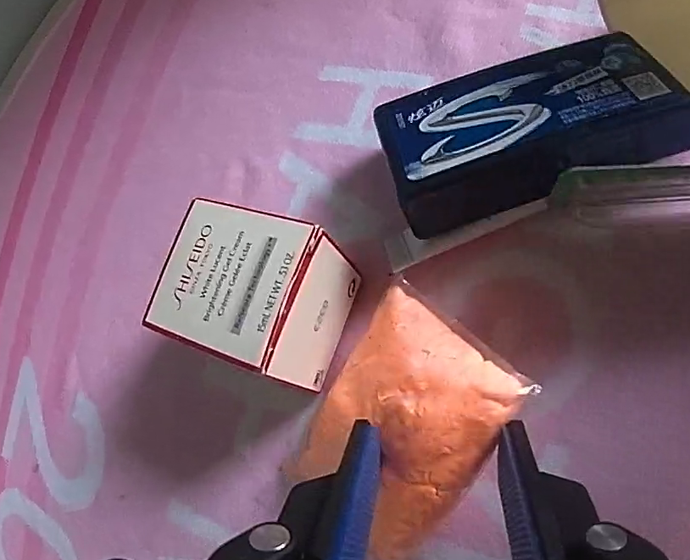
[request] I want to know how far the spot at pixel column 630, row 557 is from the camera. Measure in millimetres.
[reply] Depth: 62 mm.
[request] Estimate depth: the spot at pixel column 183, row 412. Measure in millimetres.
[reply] The spot at pixel column 183, row 412 sits about 161 mm away.
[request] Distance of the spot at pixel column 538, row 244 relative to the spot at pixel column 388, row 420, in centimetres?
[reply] Roughly 6.8 cm.
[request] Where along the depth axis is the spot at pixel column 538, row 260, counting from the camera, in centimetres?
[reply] Approximately 14.3 cm.
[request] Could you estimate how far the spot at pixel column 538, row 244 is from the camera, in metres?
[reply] The camera is 0.144 m from the spot at pixel column 538, row 244.
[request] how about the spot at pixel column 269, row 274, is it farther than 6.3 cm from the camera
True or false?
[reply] True.
